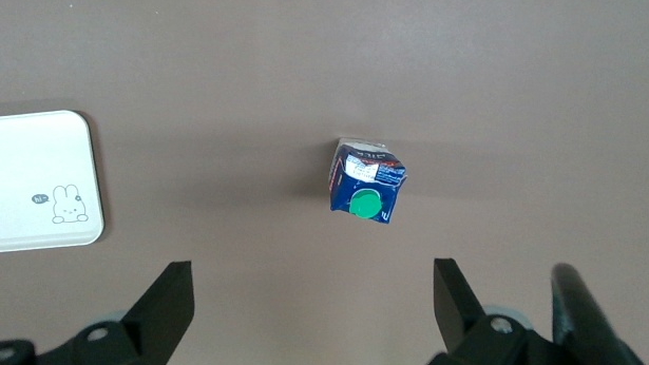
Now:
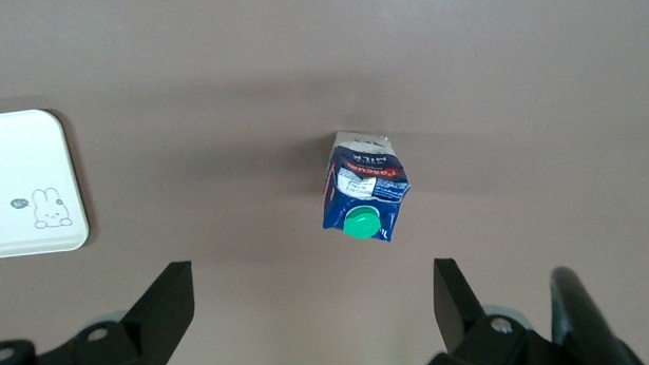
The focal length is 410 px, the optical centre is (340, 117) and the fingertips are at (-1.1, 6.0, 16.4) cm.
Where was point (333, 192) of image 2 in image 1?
[341, 178]
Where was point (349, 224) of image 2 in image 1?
[355, 204]
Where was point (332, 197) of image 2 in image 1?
[340, 182]
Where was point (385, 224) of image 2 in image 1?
[385, 206]
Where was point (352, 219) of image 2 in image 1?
[357, 199]
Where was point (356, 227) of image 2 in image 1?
[360, 207]
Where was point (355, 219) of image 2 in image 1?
[359, 200]
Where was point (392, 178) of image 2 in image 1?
[391, 166]
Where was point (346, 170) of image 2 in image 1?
[353, 157]
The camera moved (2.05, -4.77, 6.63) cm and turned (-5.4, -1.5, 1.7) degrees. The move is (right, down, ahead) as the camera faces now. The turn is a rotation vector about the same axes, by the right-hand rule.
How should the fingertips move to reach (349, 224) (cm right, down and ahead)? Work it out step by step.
In image 1: (355, 204)
Lens distortion: small
With the camera's turn undone = (355, 204) rotated by (5.4, 1.5, -1.7) degrees = (367, 164)
Shift in y = 164 - 224 = -60 px
Pixels from centre = 164 - 117 = 47 px
Depth = (focal length * move down - pixels from centre * move ahead) / shift = (410 * (-4.77) - 47 * 6.63) / (-60) = (-1955.7 - 311.61) / (-60) = -2267.31 / (-60) = 37.8 cm
Right of the camera = (x - centre x) * depth / focal length = (349 - 340) * 37.8 / 410 = 0.8 cm
Down from the camera = (y - centre y) * depth / focal length = (224 - 117) * 37.8 / 410 = 9.9 cm
From the fingertips = (right, down, depth) - fingertips = (0.8, 9.9, 37.8) - (-1.1, 6.0, 16.4) = (1.9, 3.9, 21.4) cm
Between the fingers? no
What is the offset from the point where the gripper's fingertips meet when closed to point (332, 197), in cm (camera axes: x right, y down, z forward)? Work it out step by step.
In image 1: (340, 182)
Lens distortion: small
With the camera's turn undone = (340, 182) rotated by (5.4, 1.5, -1.7) degrees = (352, 143)
Shift in y = 143 - 197 = -54 px
Pixels from centre = 143 - 117 = 26 px
Depth = (focal length * move down - pixels from centre * move ahead) / shift = (410 * (-4.77) - 26 * 6.63) / (-54) = (-1955.7 - 172.38) / (-54) = -2128.08 / (-54) = 39.4 cm
Right of the camera = (x - centre x) * depth / focal length = (332 - 340) * 39.4 / 410 = -0.8 cm
Down from the camera = (y - centre y) * depth / focal length = (197 - 117) * 39.4 / 410 = 7.7 cm
From the fingertips = (right, down, depth) - fingertips = (-0.8, 7.7, 39.4) - (-1.1, 6.0, 16.4) = (0.3, 1.7, 23.0) cm
Between the fingers? no
